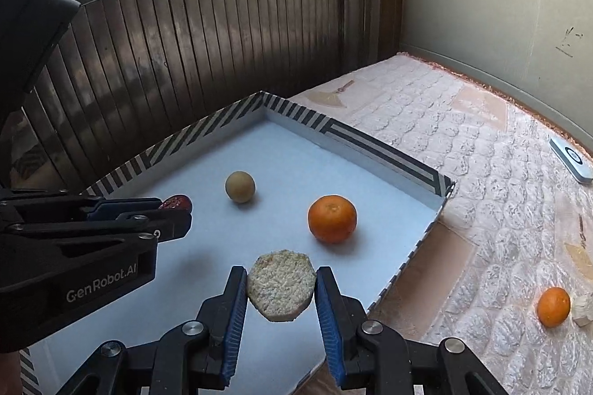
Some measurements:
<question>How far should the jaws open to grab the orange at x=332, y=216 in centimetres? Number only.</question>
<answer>3.3</answer>
